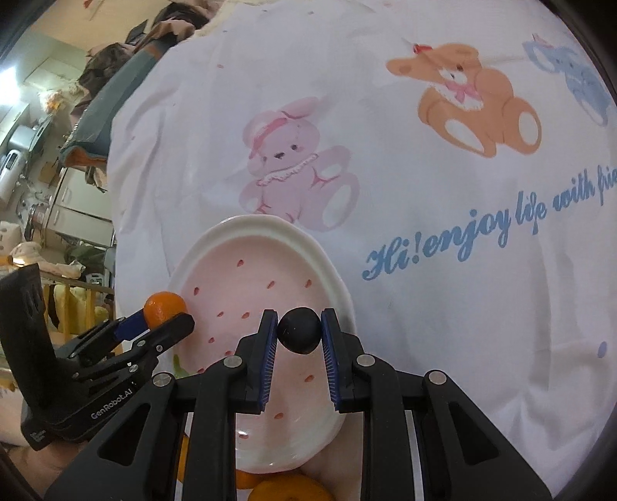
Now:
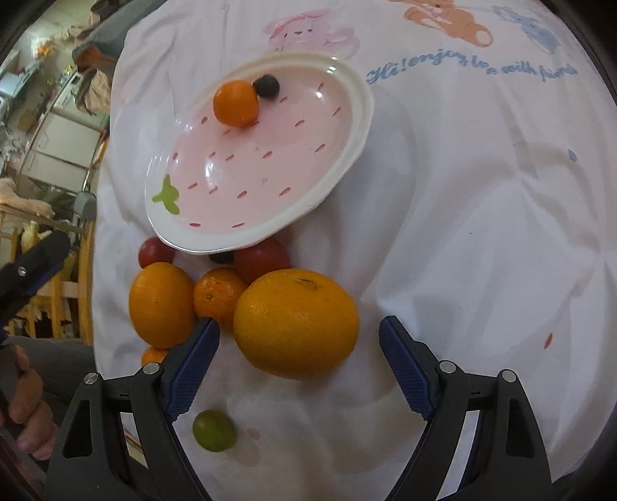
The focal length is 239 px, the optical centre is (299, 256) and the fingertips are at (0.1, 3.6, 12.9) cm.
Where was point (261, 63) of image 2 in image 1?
[239, 227]
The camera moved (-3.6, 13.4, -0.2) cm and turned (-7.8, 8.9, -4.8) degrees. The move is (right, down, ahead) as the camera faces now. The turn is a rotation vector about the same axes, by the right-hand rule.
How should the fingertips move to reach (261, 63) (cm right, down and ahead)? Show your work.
In image 1: (239, 227)
Lens distortion: too large to triangulate
Estimated depth ≈ 17.3 cm
Right of the camera ≈ -3.7 cm
Down from the camera ≈ -18.8 cm
From the fingertips = (right, down, depth) - fingertips = (-3.7, -18.8, 17.3) - (0.1, 3.6, 12.9) = (-3.8, -22.4, 4.4) cm
Would the fingertips close on that exact spot? no
